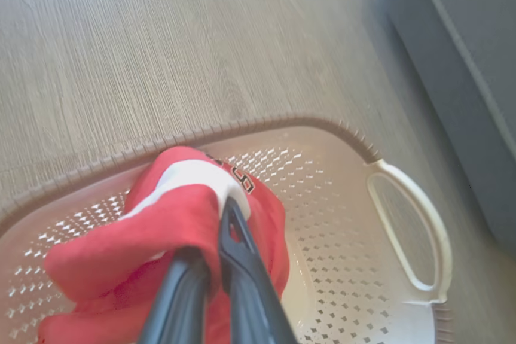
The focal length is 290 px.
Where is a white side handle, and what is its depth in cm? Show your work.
Pixel: (431, 292)
Endpoints: (389, 164), (443, 301)
Apparent size = sqrt((443 - 389)^2 + (301 - 164)^2) = 147 px
Physical size: about 10.9 cm
Depth = focal length * physical size / apparent size = 290 * 10.9 / 147 = 21.5 cm
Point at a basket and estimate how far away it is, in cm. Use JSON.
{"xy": [369, 316], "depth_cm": 26.3}
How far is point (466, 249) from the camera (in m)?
0.432
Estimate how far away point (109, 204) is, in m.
0.193
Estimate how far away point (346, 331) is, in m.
0.280
